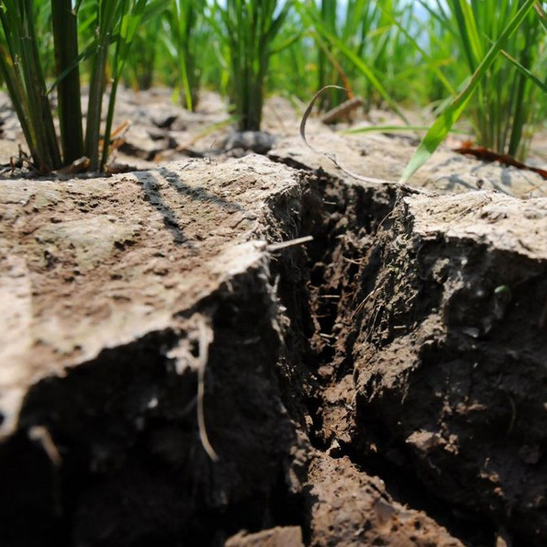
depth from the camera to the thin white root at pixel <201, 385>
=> 215 millimeters
